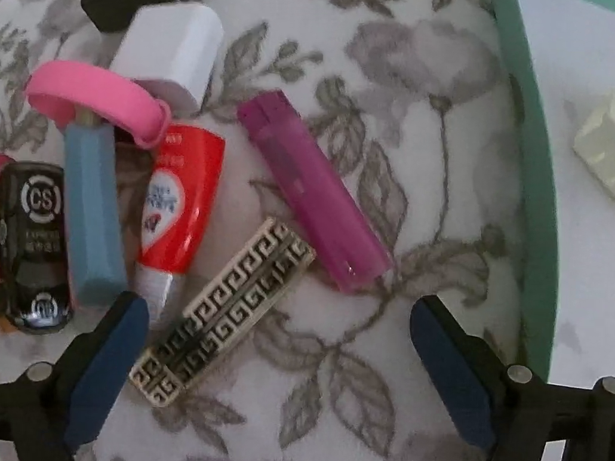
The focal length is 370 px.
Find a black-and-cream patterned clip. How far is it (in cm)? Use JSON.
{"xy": [223, 312], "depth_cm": 11.3}
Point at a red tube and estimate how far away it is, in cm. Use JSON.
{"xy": [181, 204], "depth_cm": 12.2}
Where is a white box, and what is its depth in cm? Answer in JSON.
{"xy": [175, 52], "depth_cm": 13.2}
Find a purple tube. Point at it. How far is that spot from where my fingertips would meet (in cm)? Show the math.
Where the fingertips would meet: at (279, 295), depth: about 12.9 cm
Purple tube: at (312, 192), depth: about 12.5 cm
Forward = object depth - fingertip depth = 12.5 - 12.9 = -0.4 cm
Right of the fingertips: about 1.1 cm
Down from the fingertips: about -3.7 cm
Total distance = sqrt(forward^2 + right^2 + down^2) = sqrt((-0.4)^2 + 1.1^2 + (-3.7)^2) = 3.9 cm
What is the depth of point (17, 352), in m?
0.14
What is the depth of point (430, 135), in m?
0.13
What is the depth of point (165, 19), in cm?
13.9
